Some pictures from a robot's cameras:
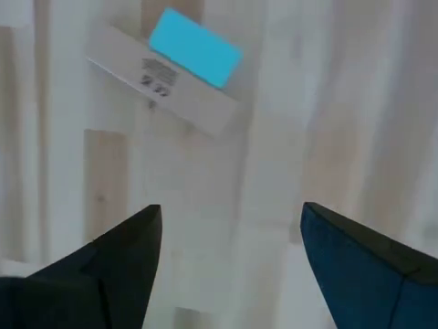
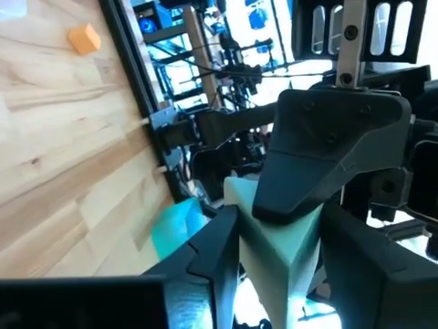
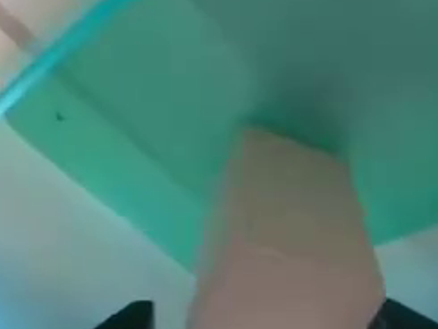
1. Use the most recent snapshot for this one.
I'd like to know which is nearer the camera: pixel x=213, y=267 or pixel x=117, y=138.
Pretty sure it's pixel x=213, y=267.
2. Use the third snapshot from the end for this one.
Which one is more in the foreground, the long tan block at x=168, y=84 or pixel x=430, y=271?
Pixel x=430, y=271 is closer.
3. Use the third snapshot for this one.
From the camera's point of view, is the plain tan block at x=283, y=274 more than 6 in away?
No
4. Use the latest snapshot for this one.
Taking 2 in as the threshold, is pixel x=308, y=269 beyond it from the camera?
Yes
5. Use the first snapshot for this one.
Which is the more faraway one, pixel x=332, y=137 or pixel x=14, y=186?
Pixel x=14, y=186 is the farther one.
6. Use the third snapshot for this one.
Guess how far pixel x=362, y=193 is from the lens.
It's about 6.4 in away.
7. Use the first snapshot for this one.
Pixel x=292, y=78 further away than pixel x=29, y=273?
No
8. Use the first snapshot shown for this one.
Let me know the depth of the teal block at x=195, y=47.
It's roughly 8.0 in from the lens.
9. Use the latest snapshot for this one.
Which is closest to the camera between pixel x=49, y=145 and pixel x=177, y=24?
It looks like pixel x=177, y=24 is nearer.
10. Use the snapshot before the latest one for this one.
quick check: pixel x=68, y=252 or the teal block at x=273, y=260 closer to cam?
The teal block at x=273, y=260 sits closer.
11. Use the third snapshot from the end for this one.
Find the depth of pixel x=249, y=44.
Around 8.4 in.
